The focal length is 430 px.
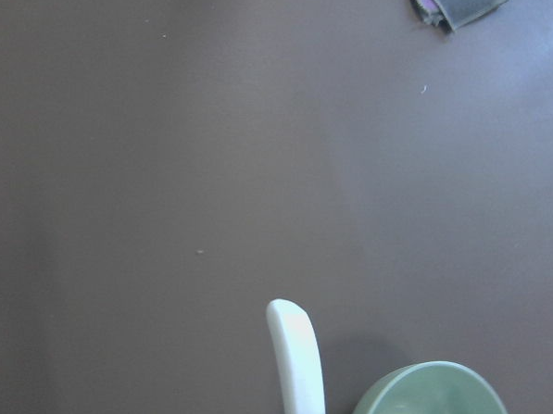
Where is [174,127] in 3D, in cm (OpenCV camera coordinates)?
(-8.0, -6.2, 33.9)

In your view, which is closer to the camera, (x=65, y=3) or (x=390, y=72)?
(x=65, y=3)

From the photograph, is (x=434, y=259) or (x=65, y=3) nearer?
(x=65, y=3)

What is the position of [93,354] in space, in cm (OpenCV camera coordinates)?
(-11.9, 9.5, 27.7)

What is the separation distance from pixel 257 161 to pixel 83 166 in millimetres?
131

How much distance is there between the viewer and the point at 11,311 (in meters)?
0.268

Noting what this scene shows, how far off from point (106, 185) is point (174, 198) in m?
0.049

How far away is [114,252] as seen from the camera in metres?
0.299

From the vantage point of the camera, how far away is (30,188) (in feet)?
0.953

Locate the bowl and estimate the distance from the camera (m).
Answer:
[433, 404], 0.314 m

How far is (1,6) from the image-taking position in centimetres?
31.6

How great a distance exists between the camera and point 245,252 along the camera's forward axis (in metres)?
0.333

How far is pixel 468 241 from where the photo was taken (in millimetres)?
415

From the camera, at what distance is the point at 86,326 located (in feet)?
0.919

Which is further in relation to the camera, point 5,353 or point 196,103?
point 196,103

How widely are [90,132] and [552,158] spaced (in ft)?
1.584

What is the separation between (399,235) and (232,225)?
0.155 m

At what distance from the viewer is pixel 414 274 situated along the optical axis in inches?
15.06
